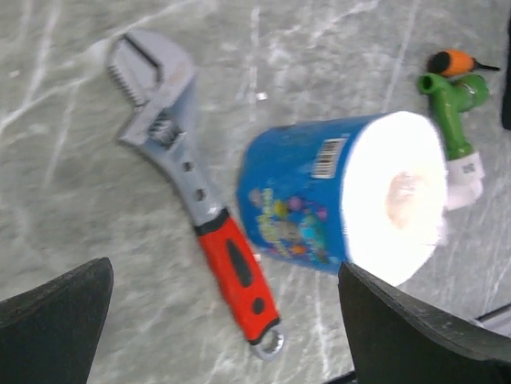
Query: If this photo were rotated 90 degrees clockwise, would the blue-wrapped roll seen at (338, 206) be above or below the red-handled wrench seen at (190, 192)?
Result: below
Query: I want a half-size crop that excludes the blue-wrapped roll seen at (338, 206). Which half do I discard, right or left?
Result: right
